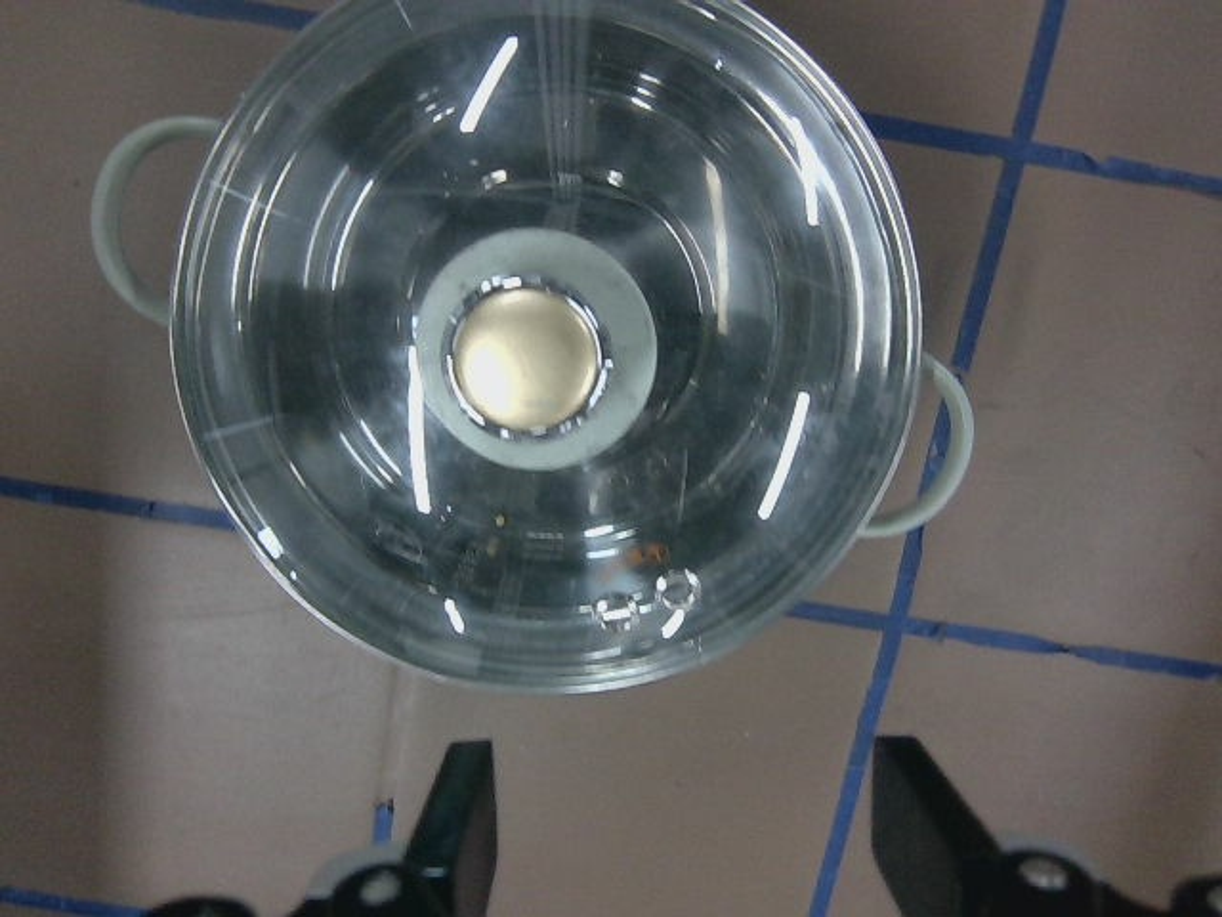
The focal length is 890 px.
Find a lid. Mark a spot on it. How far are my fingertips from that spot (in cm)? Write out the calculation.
Where the fingertips would meet: at (680, 778), depth ≈ 16.0 cm
Lid: at (745, 287), depth ≈ 30.8 cm
Ahead = object depth - fingertip depth = 30.8 - 16.0 = 14.8 cm
Right of the fingertips ≈ 3.3 cm
Down from the fingertips ≈ -11.7 cm
Total distance = √(ahead² + right² + down²) = √(14.8² + 3.3² + (-11.7)²) = 19.2 cm
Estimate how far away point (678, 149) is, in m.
0.303
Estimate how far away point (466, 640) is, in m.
0.310
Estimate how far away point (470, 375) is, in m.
0.234
